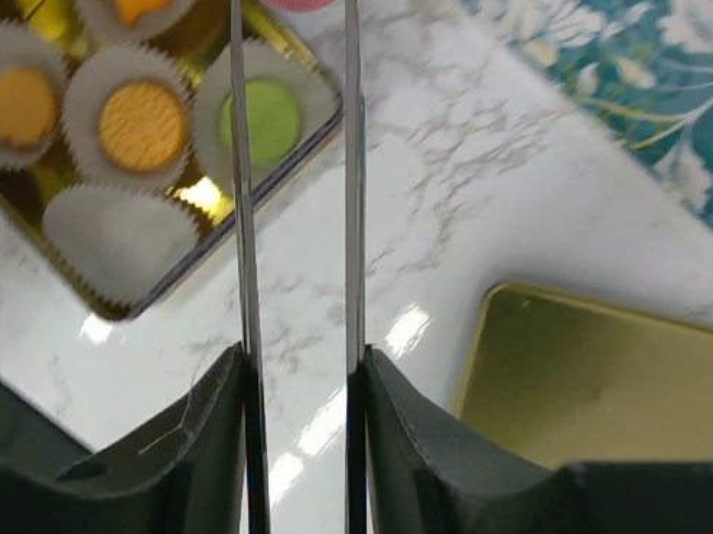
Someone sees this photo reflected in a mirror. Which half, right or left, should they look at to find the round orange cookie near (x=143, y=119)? right
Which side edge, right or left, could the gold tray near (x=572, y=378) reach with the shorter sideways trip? right
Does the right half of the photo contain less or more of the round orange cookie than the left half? less
